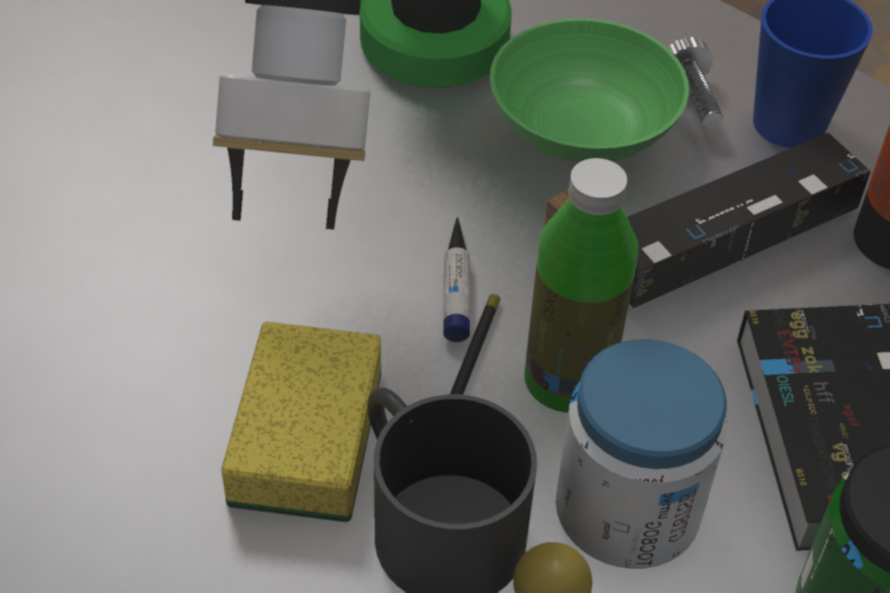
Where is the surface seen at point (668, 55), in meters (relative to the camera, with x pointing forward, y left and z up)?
(1.054, -0.161, 0.174)

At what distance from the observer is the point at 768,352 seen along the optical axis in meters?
0.892

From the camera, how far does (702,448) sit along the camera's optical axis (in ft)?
2.458

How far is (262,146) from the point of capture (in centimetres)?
85.3

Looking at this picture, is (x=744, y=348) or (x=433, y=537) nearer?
(x=433, y=537)

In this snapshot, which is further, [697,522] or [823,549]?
[697,522]

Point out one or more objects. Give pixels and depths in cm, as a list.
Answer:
- pen (476, 345): 91.8 cm
- bowl (588, 88): 108.7 cm

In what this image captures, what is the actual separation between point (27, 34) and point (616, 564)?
0.619m

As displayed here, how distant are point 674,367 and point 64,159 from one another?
1.578 feet

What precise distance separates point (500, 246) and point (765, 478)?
0.785 ft

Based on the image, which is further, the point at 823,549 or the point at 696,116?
the point at 696,116

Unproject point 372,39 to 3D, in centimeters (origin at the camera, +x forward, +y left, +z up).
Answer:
(108.2, 5.4, 19.0)

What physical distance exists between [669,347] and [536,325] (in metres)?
0.099

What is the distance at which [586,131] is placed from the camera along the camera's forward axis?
1.058 meters

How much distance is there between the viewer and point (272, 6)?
32.86 inches

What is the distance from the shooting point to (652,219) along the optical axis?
0.955 metres

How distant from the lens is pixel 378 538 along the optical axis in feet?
2.642

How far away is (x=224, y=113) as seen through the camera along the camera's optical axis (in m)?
0.847
